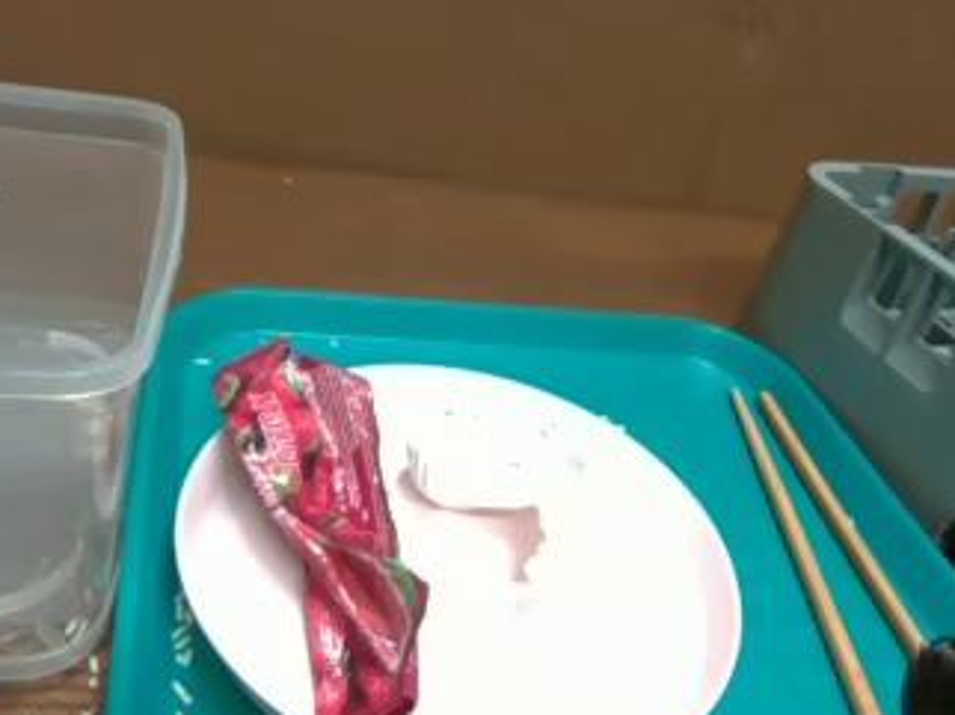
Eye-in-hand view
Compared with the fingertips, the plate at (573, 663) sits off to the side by 40 mm right.
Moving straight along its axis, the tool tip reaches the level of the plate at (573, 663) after 157 mm.
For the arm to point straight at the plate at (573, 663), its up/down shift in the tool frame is 154 mm down.
